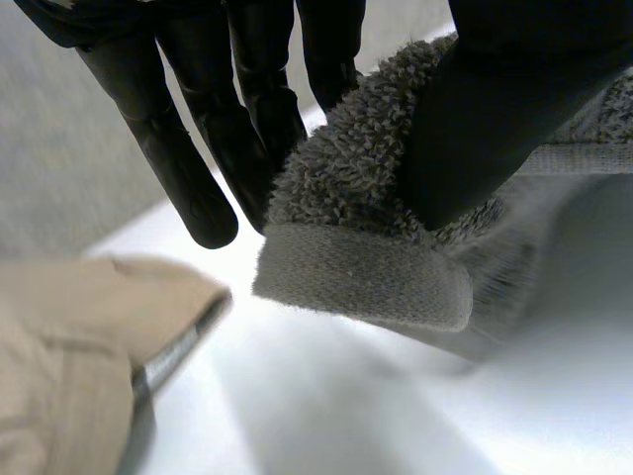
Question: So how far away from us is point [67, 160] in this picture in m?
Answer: 0.596 m or so.

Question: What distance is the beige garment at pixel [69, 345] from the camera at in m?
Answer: Around 0.249 m.

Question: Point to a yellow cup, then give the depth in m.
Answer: The camera can't see the yellow cup from here.

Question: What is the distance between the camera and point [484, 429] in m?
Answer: I'd estimate 0.193 m.

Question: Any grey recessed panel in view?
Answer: No.

